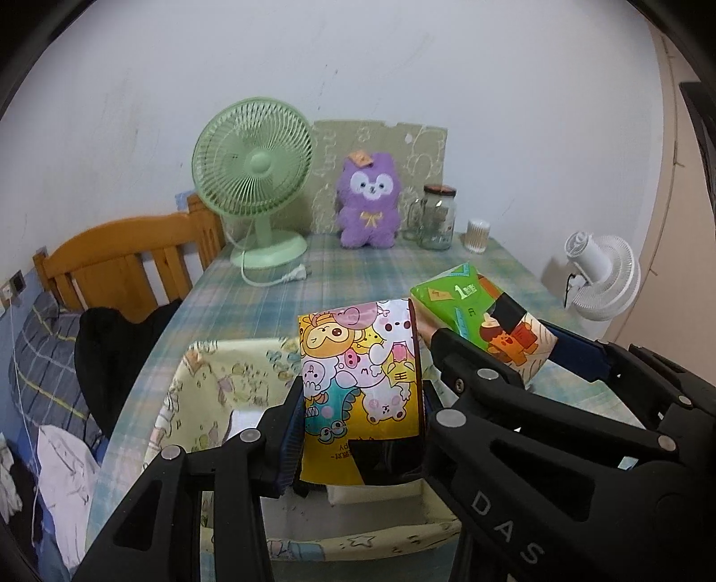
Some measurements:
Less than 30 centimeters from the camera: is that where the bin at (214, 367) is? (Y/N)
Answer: Y
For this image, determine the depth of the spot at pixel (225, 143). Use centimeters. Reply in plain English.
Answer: 33.6 centimeters, roughly.
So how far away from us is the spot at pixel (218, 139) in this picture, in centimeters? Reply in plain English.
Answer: Around 32.4 centimeters.
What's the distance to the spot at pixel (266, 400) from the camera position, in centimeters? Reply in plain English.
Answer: About 23.7 centimeters.
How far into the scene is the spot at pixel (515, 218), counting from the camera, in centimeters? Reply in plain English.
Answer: It's roughly 68.3 centimeters from the lens.
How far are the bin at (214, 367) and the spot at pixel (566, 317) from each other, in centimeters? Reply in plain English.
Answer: 54.2 centimeters
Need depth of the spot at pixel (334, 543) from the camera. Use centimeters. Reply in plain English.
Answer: About 9.7 centimeters.
